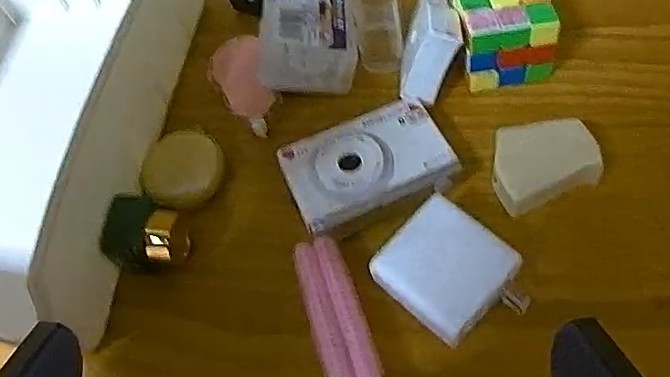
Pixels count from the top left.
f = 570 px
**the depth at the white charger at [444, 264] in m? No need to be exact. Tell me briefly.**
0.27 m from the camera.

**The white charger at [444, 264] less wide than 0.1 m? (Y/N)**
Y.

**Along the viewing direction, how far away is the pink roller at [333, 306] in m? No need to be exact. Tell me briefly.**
Roughly 0.28 m.

